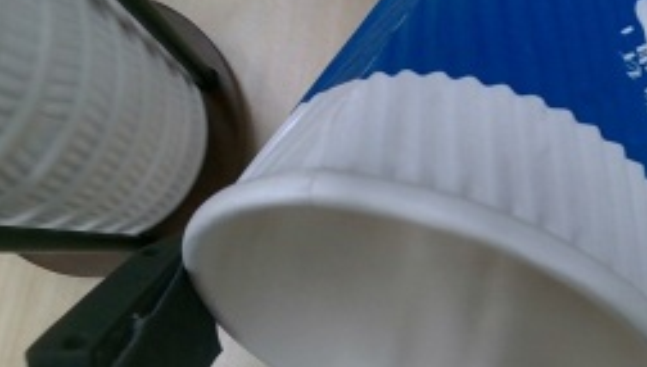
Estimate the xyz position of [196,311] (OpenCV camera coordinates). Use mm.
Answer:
(-19, 20, 86)

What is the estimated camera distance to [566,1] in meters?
0.075

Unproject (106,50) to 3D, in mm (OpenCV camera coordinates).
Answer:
(-52, -32, 143)

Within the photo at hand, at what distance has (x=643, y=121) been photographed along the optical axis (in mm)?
70

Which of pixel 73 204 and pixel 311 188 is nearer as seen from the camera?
pixel 311 188

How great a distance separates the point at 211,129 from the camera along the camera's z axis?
21.1 cm

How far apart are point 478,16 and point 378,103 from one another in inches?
0.76

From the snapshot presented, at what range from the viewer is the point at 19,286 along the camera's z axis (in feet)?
0.731

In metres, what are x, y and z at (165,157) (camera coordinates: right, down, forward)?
(-0.050, -0.008, 0.184)

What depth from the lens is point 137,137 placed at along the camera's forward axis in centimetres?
16.4

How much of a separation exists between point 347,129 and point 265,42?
0.173 m

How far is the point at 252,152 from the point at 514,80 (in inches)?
6.45

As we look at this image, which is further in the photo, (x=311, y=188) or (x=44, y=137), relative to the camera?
(x=44, y=137)

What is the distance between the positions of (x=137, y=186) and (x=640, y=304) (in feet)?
0.496

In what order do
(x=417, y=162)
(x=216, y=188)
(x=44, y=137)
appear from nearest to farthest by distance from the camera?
(x=417, y=162) → (x=44, y=137) → (x=216, y=188)

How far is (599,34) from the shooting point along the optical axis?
0.074 m

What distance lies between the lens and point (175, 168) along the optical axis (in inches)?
7.59

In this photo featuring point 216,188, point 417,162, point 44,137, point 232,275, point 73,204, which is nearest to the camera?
point 417,162

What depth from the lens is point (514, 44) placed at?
6.8 cm

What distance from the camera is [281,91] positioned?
0.732ft

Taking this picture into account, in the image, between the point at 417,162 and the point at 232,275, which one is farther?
the point at 232,275

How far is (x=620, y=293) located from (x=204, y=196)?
0.171 metres
